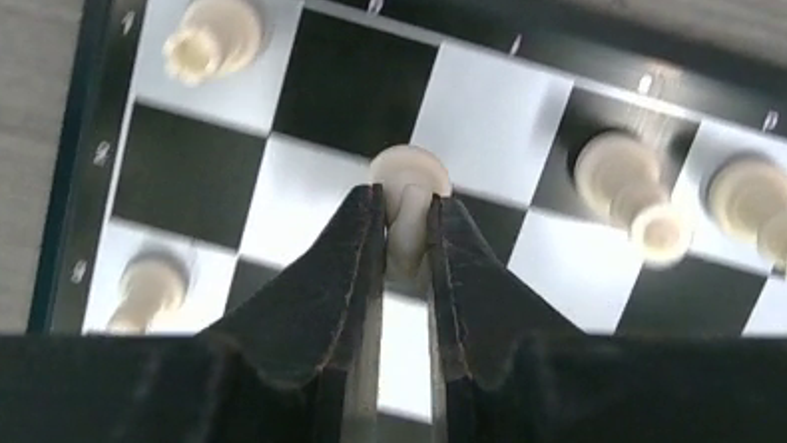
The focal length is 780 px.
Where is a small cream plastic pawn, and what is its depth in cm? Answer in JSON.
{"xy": [152, 284], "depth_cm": 18.1}
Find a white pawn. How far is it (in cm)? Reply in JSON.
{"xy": [618, 170], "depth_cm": 17.2}
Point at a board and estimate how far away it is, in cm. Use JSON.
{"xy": [214, 178], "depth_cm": 18.2}
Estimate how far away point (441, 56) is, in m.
0.174
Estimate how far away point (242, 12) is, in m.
0.167
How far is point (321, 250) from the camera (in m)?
0.110
